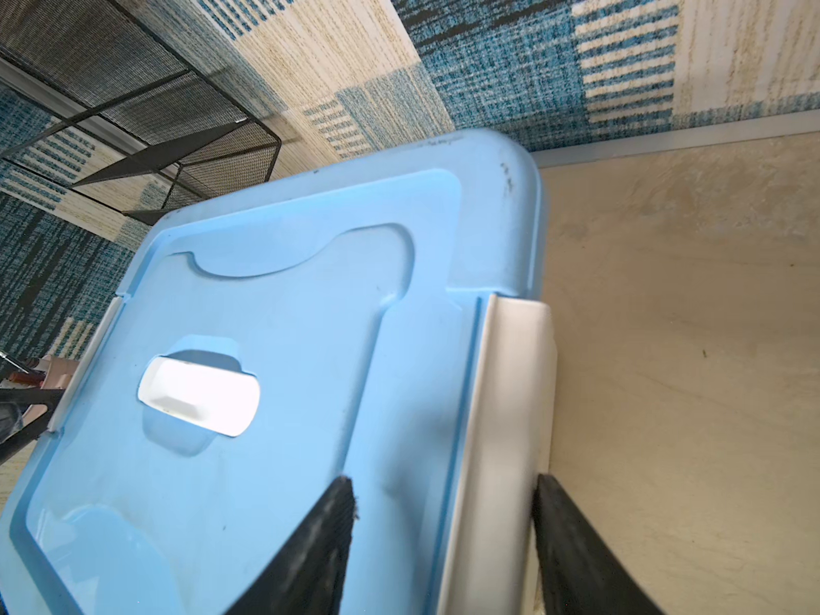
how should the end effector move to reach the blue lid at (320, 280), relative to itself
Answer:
left 5.2 cm, up 2.7 cm, forward 8.1 cm
